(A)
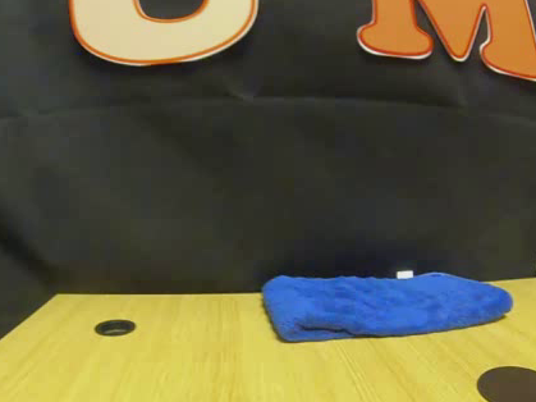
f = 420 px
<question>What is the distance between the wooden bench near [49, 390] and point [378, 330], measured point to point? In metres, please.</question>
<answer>About 0.380 metres, straight-line.</answer>
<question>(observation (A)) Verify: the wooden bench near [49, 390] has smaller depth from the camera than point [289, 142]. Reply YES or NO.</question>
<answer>YES</answer>
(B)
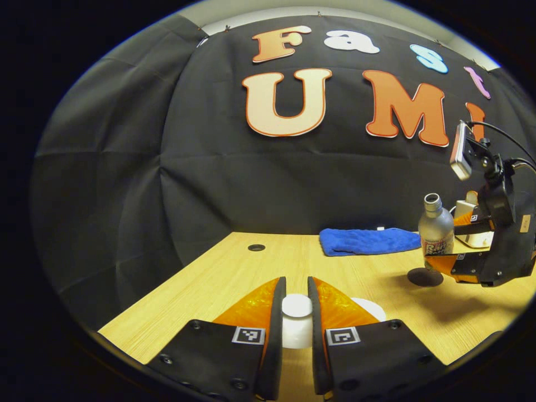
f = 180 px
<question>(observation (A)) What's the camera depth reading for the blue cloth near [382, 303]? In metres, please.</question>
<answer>The camera is 0.522 metres from the blue cloth near [382, 303].</answer>
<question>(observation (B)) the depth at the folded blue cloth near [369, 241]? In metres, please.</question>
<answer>0.477 metres.</answer>
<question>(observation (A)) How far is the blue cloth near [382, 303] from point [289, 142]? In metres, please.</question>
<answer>That's roughly 0.287 metres.</answer>
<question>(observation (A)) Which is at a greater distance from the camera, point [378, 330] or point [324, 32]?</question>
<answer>The farther one is point [324, 32].</answer>
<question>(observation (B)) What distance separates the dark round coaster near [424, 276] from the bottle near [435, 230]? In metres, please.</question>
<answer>That's roughly 0.199 metres.</answer>
